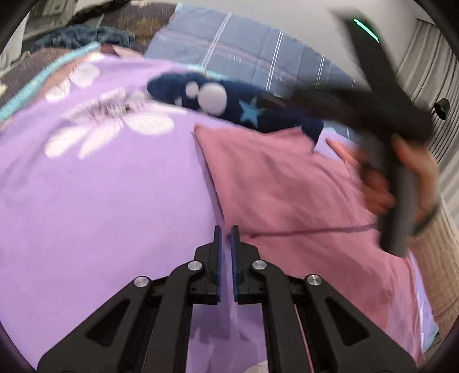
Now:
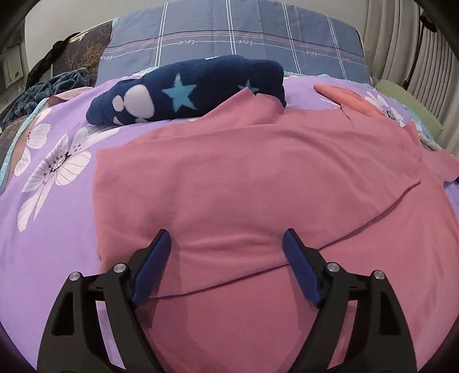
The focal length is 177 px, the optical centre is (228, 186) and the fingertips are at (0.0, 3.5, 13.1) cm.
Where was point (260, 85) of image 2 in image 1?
[307, 130]
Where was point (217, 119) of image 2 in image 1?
[279, 141]
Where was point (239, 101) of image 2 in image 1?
[294, 135]
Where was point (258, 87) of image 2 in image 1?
[305, 130]
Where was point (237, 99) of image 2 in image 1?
[293, 133]
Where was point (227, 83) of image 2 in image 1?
[288, 120]
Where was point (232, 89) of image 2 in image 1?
[289, 124]
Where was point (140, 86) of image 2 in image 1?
[219, 87]
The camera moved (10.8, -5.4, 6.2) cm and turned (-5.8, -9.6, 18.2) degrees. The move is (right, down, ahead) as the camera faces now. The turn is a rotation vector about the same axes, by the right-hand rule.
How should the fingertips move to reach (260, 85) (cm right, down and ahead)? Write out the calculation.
Same point in image 1: (307, 130)
Lens distortion: too large to triangulate
Depth ~ 19.2 cm
Right of the camera ~ 4.1 cm
Down from the camera ~ -12.6 cm
From the fingertips = (right, down, depth) - fingertips = (4.1, -12.6, 19.2) - (0.0, 3.5, 13.1) = (4.1, -16.1, 6.1) cm
Is that point where the fingertips would close? no
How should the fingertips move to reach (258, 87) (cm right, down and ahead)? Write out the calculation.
Same point in image 1: (305, 130)
Lens distortion: too large to triangulate
Depth ~ 19.3 cm
Right of the camera ~ 3.7 cm
Down from the camera ~ -12.3 cm
From the fingertips = (right, down, depth) - fingertips = (3.7, -12.3, 19.3) - (0.0, 3.5, 13.1) = (3.7, -15.8, 6.2) cm
Is that point where the fingertips would close? no
